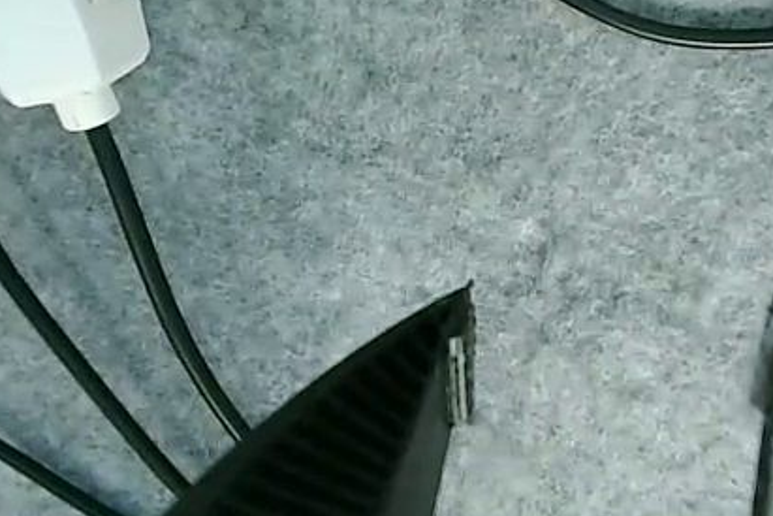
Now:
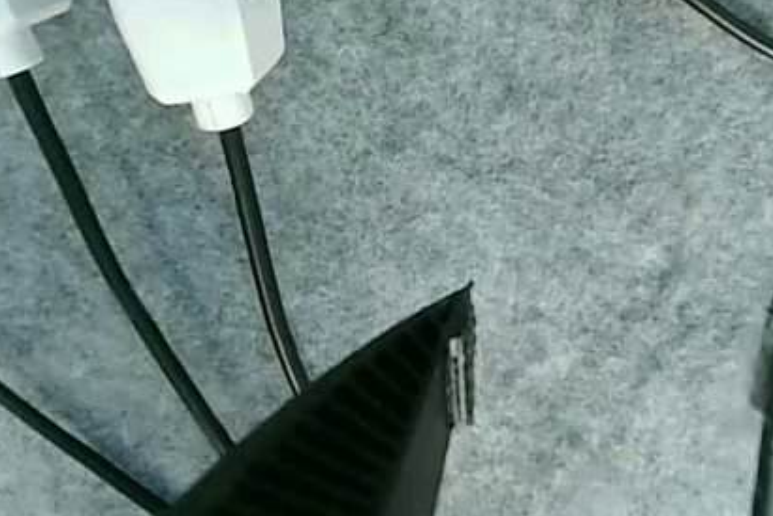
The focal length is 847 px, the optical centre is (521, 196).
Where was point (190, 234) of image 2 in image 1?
[86, 235]
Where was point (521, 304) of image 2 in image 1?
[408, 285]
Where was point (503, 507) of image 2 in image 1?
hidden
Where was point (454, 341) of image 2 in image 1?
on the gripper
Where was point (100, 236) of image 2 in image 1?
out of view
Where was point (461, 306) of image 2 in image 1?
on the gripper
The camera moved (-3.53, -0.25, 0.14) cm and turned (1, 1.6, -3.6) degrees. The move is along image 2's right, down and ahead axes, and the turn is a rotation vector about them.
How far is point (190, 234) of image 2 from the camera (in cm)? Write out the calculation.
In image 1: (86, 235)
Lens distortion: small
Without the rotation = (86, 235) rotated by (-1, -1.6, 3.6) degrees = (53, 222)
Shift in x = 53 - 190 = -137 px
Pixels from centre = 53 - 521 = -468 px
Depth = (focal length · move right - pixels from centre · move ahead) / shift = (847 · (-3.53) - (-468) · 0.14) / (-137) = (-2989.91 - (-65.52)) / (-137) = -2924.39 / (-137) = 21.3 cm
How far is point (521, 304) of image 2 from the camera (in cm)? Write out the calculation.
In image 1: (408, 285)
Lens distortion: small
Without the rotation = (408, 285) rotated by (-1, -1.6, 3.6) degrees = (378, 292)
Shift in x = 378 - 521 = -143 px
Pixels from centre = 378 - 521 = -143 px
Depth = (focal length · move right - pixels from centre · move ahead) / shift = (847 · (-3.53) - (-143) · 0.14) / (-143) = (-2989.91 - (-20.02)) / (-143) = -2969.89 / (-143) = 20.8 cm
